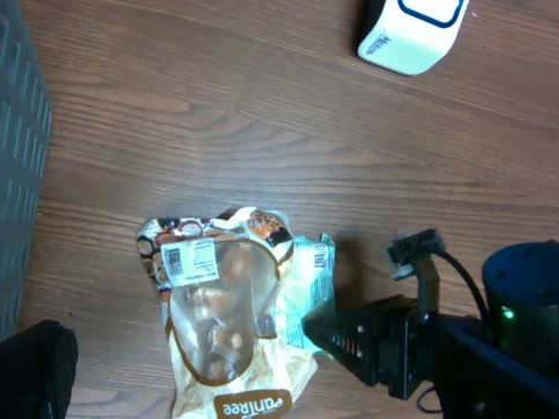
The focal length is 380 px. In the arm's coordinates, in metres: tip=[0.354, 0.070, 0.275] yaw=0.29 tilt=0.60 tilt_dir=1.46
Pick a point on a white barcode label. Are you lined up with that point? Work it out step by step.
White barcode label: pixel (189, 262)
Where the gripper would land, going straight down: (176, 272)
Error right in the picture: about 0.011 m
Error up in the picture: about 0.010 m
Picture right, in the arm's axes = (cos(yaw), sin(yaw)) = (cos(0.29), sin(0.29)) = (0.958, 0.286)
Picture up, in the arm's axes = (-sin(yaw), cos(yaw)) = (-0.286, 0.958)
Move = error right * picture right + error up * picture up = 0.011 * (0.958, 0.286) + 0.010 * (-0.286, 0.958) = (0.008, 0.013) m
Target = tip + move = (0.354, 0.070) + (0.008, 0.013) = (0.362, 0.083) m
Length of the move = sqrt(0.008^2 + 0.013^2) = 0.015 m
Lined up (within 0.02 m)? 0.015 < 0.02, so yes
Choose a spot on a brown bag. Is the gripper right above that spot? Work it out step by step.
Brown bag: pixel (220, 314)
Where the gripper would land, going straight down: (176, 272)
Error right in the picture: about 0.046 m
Error up in the picture: about -0.043 m
Picture right, in the arm's axes = (cos(yaw), sin(yaw)) = (cos(0.29), sin(0.29)) = (0.958, 0.286)
Picture up, in the arm's axes = (-sin(yaw), cos(yaw)) = (-0.286, 0.958)
Move = error right * picture right + error up * picture up = 0.046 * (0.958, 0.286) + (-0.043) * (-0.286, 0.958) = (0.056, -0.028) m
Target = tip + move = (0.354, 0.070) + (0.056, -0.028) = (0.410, 0.042) m
Length of the move = sqrt(0.056^2 + (-0.028)^2) = 0.063 m
Lined up (within 0.02 m)? 0.063 >= 0.02, so no
